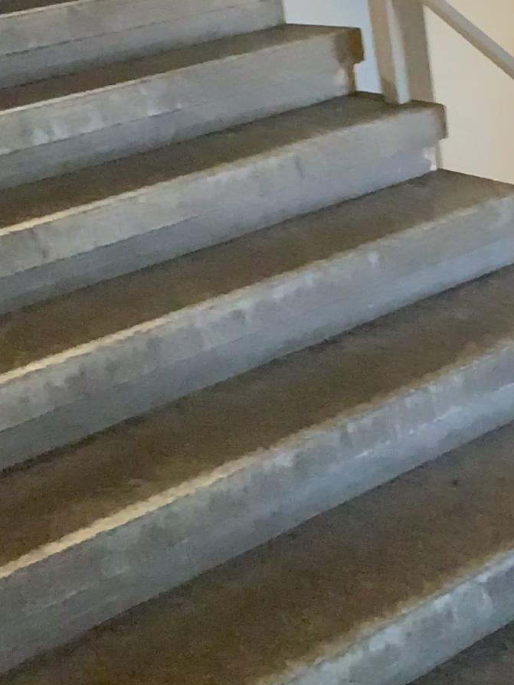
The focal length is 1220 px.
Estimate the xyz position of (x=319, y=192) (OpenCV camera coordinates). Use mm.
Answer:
(134, -322, 2625)

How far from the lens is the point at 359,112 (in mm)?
2741

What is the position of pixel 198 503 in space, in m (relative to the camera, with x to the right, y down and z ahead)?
(-0.09, 0.25, 1.95)

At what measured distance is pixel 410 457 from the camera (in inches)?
86.3

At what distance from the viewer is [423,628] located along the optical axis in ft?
6.21

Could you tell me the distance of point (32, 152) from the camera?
2518 mm

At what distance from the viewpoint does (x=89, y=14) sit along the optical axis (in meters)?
2.87

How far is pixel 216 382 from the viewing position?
2.29 m

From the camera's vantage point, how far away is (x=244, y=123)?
2770 mm

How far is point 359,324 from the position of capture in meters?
2.44

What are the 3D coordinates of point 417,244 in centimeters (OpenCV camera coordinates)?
(32, -20, 243)

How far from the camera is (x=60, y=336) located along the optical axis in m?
2.19
